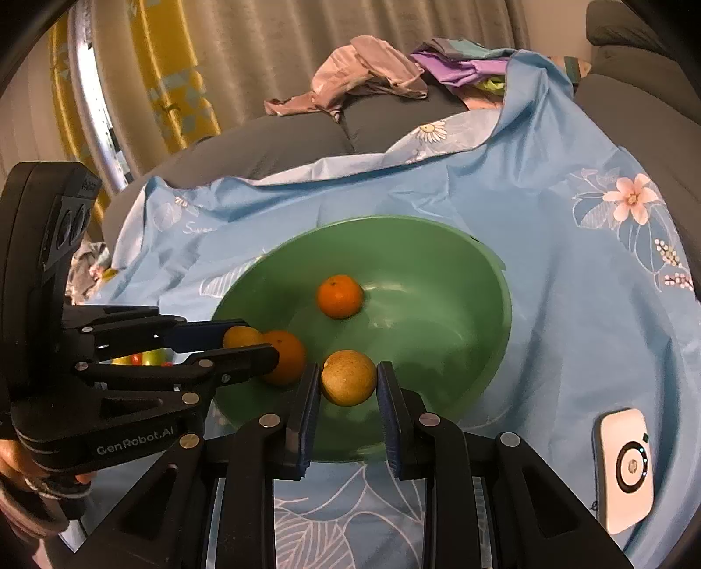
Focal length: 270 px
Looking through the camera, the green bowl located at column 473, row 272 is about 7.1 inches away.
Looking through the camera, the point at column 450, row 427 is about 2.8 inches away.
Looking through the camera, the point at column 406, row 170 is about 18.8 inches away.
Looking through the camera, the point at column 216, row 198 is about 19.4 inches away.
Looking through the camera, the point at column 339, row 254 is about 10.1 inches away.
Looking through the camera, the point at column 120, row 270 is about 22.7 inches away.
